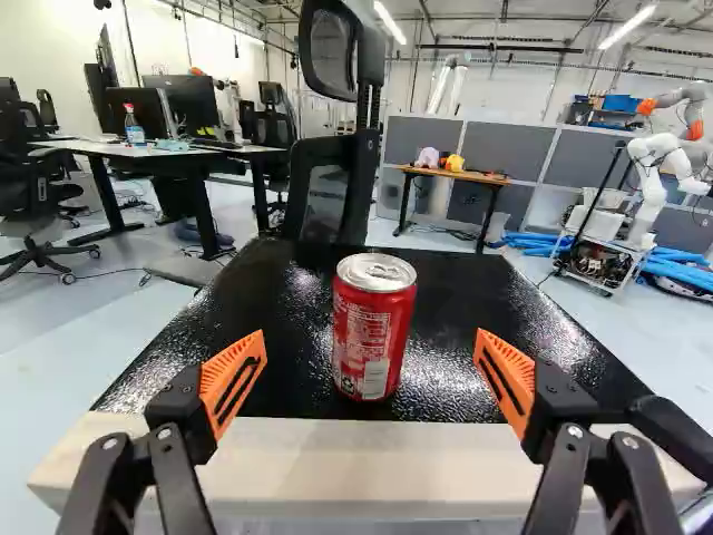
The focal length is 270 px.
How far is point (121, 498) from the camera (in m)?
0.095
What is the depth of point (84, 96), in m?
4.249
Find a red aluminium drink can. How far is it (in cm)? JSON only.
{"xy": [374, 346], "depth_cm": 18.7}
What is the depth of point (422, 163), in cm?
268.4
